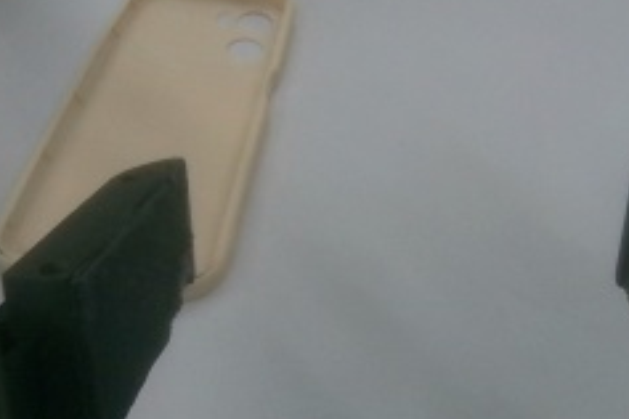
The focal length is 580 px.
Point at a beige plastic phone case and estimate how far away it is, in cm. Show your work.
Position in the image: (171, 99)
Opposite edges: (65, 109), (252, 159)
Size in the image = sqrt((252 - 65)^2 + (159 - 109)^2) = 194 px
True size ≈ 8.4 cm
Distance from the camera = focal length * true size / size in the image = 580 * 8.4 / 194 = 25.1 cm
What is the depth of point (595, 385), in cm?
19.0
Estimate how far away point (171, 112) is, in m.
0.247
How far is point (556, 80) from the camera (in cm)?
28.2
